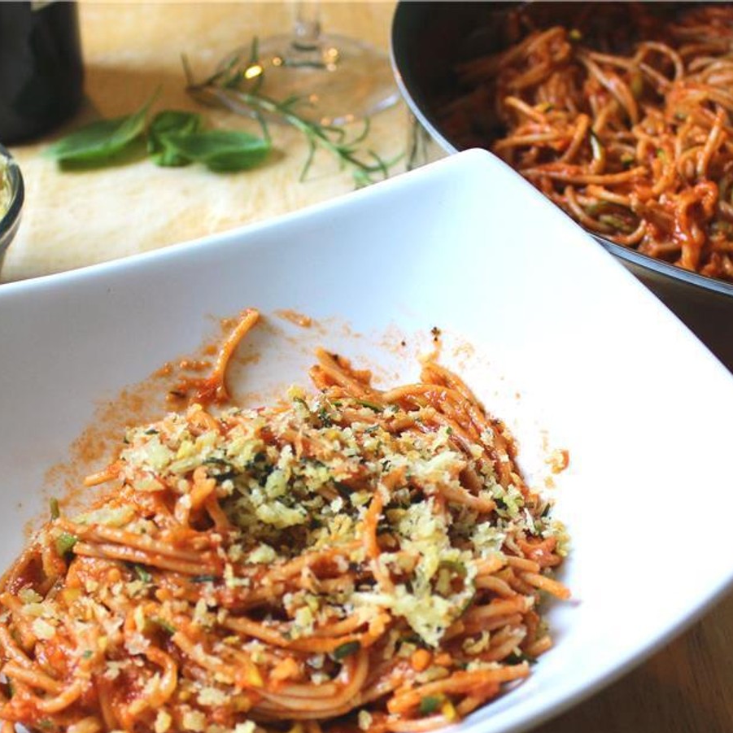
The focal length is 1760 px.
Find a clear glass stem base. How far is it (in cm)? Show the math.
Position in the image: (320, 76)
Edges: (228, 59), (398, 92)
Apparent span = √((398 - 228)² + (92 - 59)²) = 173 px
Physical span ≈ 6.5 cm
Depth = focal length × physical span / apparent span = 1760 × 6.5 / 173 = 66.1 cm
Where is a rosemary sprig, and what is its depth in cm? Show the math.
Position in the image: (289, 114)
Edges: (183, 58), (390, 173)
Apparent span = √((390 - 183)² + (173 - 58)²) = 237 px
Physical span ≈ 8.5 cm
Depth = focal length × physical span / apparent span = 1760 × 8.5 / 237 = 63.1 cm
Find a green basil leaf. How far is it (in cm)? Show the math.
Position in the image: (101, 137)
Edges: (50, 157), (158, 94)
Apparent span = √((158 - 50)² + (157 - 94)²) = 125 px
Physical span ≈ 4.4 cm
Depth = focal length × physical span / apparent span = 1760 × 4.4 / 125 = 62.0 cm
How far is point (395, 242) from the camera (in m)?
0.474
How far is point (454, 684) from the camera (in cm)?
40.2
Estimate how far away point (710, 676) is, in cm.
45.2
